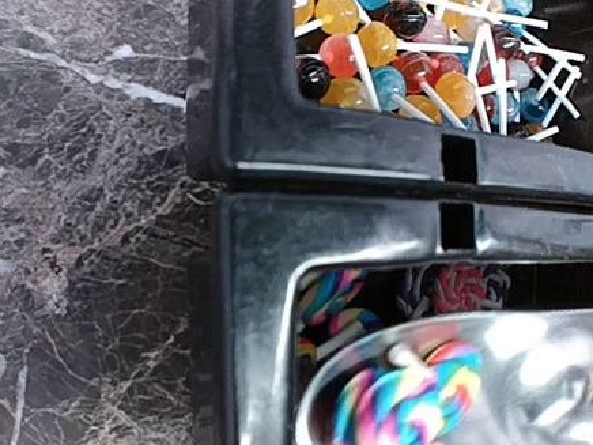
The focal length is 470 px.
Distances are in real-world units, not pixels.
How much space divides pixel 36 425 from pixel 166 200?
0.10m

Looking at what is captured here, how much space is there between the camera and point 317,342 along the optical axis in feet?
0.42

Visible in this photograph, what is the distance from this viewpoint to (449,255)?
6.5 cm

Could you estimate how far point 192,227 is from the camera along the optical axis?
173mm

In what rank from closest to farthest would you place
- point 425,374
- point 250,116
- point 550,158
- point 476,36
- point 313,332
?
1. point 250,116
2. point 550,158
3. point 425,374
4. point 313,332
5. point 476,36

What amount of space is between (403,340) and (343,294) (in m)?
0.03

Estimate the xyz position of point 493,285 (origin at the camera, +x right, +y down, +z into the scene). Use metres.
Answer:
(0.073, 0.022, 0.162)

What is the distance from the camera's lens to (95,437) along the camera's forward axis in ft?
0.51

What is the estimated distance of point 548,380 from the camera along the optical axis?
11.3cm

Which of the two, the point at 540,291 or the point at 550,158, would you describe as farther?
the point at 540,291

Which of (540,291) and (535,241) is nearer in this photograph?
(535,241)

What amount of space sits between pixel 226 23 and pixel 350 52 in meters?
0.08

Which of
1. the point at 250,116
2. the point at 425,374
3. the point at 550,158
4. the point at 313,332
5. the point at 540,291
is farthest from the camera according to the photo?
the point at 540,291

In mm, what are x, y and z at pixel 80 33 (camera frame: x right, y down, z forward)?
(-88, -81, 171)

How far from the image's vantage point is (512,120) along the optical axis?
6.51 inches

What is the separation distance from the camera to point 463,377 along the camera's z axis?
0.10 metres

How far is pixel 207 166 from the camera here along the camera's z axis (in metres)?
0.06

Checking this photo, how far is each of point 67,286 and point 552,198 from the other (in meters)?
0.16

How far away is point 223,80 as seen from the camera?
0.05 m

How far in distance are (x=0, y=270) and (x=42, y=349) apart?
3.5 cm

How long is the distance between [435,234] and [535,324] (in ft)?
0.23

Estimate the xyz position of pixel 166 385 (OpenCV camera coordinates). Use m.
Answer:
(-0.049, 0.062, 0.164)

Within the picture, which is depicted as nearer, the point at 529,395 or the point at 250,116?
the point at 250,116
